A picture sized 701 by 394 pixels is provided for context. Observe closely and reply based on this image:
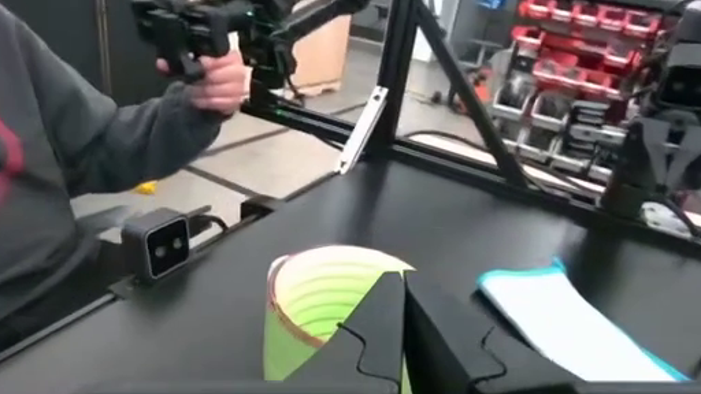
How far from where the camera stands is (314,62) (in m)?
3.846

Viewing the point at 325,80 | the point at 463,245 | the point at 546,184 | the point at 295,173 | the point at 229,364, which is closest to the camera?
the point at 229,364

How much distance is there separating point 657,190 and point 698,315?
0.547 feet

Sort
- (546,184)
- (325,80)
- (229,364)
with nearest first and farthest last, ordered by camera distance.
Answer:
(229,364), (546,184), (325,80)

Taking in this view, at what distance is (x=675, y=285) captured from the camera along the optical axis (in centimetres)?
47.6

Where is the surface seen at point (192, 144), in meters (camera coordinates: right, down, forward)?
(-0.260, -0.086, 0.734)

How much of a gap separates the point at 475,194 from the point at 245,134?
2836 mm

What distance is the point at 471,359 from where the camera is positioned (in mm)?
61

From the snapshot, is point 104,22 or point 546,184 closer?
point 546,184

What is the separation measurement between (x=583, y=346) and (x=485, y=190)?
329mm

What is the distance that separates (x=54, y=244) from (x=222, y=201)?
5.452 ft

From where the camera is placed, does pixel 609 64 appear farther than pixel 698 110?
Yes

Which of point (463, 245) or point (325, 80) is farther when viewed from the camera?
point (325, 80)

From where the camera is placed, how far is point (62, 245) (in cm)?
68.5

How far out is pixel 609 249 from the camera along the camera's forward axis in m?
0.534

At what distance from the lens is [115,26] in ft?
7.254

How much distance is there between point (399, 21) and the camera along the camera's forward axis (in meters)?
0.643

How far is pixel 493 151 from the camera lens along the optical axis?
652mm

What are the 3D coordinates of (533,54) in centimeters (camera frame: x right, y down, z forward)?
(90.3, -70.5, 219.1)

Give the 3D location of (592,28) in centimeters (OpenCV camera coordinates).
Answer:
(107.9, -75.4, 197.4)

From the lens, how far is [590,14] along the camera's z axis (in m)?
1.945

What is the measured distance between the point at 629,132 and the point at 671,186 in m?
0.073

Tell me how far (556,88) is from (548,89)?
1.47 inches
